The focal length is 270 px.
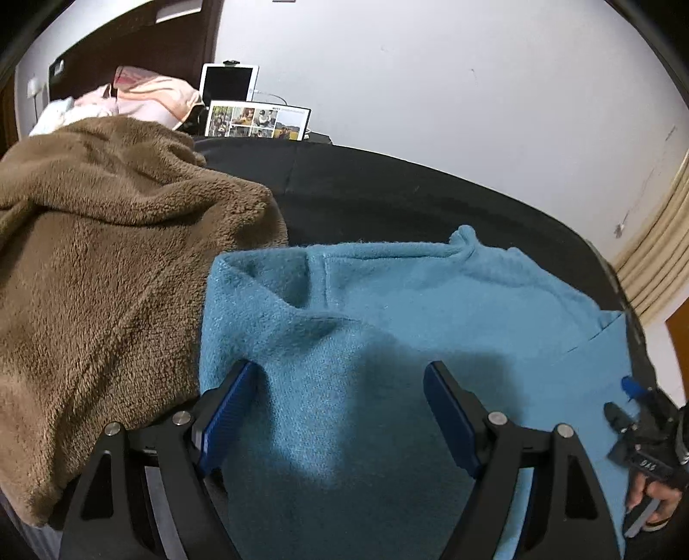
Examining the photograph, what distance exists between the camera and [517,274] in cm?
20.8

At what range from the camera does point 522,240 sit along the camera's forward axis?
0.967 ft

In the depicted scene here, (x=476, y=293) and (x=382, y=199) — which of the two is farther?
(x=382, y=199)

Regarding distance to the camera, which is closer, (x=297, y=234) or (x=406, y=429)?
(x=406, y=429)

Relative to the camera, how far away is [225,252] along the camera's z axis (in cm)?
11.2

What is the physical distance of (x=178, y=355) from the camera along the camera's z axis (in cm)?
9.0

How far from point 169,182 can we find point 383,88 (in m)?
0.79

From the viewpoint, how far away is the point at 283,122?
0.55 m

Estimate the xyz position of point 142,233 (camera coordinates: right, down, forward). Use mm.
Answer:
(-93, -28, 98)

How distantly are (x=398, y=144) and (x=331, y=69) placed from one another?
0.34 meters

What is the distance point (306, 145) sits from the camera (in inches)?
11.83

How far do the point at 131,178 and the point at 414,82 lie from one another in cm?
82.7

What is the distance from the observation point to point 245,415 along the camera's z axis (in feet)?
0.30

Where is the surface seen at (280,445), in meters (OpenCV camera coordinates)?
(-0.024, 0.063, 0.094)

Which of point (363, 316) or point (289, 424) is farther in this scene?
point (363, 316)

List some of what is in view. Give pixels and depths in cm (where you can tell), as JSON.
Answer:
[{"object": "sweater", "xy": [409, 323], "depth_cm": 15.7}, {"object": "brown fleece garment", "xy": [107, 267]}, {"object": "tablet", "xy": [228, 84], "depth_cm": 54.2}]

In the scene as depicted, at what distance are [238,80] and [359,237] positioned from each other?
71.0 centimetres

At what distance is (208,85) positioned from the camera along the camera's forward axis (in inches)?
21.52
